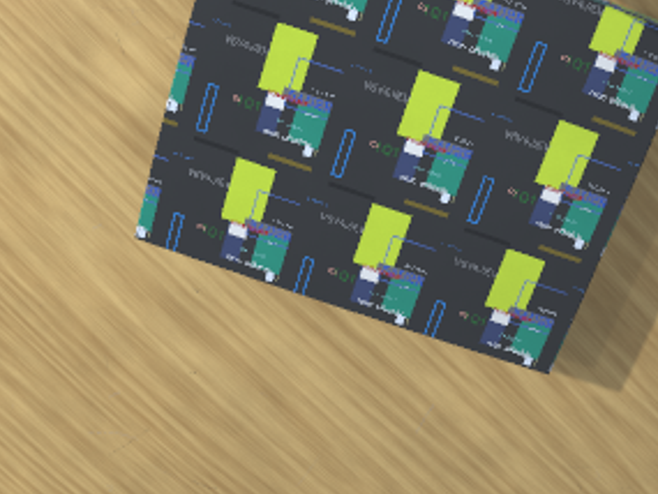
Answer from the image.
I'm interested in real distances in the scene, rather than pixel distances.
What's the distance between point (601, 467) and point (389, 451)? about 103 mm
For the log: distance between the box seen at (402, 123) and point (213, 326)? about 139 mm
Give the 3D distance separating point (656, 91) and point (626, 137). about 22 mm
